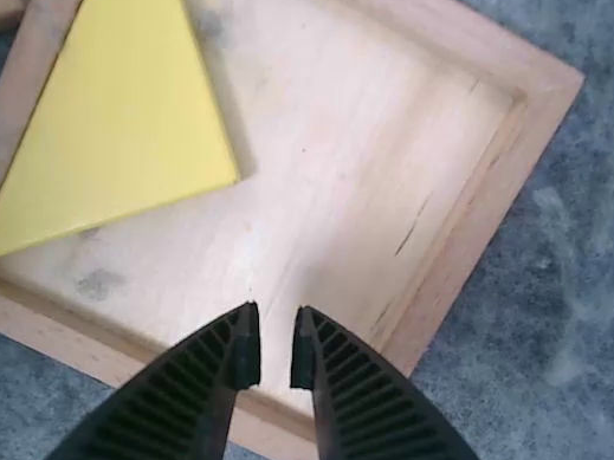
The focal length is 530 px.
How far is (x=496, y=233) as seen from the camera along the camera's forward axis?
14.1 centimetres

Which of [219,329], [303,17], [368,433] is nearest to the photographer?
[368,433]

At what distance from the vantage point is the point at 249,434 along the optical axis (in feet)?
0.467

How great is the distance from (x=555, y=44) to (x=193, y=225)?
0.102 meters

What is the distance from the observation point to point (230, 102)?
13.5 centimetres

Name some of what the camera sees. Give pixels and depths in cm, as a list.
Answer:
- yellow triangle (115,131): 12.9 cm

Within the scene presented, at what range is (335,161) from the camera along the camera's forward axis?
0.137 m

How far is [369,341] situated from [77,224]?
0.266 ft

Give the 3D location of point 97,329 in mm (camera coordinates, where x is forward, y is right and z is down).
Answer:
(141, -56, 26)

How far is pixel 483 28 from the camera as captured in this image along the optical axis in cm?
12.6

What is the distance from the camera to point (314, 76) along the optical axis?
5.26 inches

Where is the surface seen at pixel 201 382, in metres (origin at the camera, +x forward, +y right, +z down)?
(0.095, -0.019, 0.027)

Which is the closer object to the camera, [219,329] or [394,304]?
[219,329]

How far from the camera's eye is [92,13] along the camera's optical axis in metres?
0.125

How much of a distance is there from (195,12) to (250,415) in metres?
0.104

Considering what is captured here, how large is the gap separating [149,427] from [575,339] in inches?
4.60

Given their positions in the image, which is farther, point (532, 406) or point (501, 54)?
point (532, 406)

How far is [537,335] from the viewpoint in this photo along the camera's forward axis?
0.479 feet
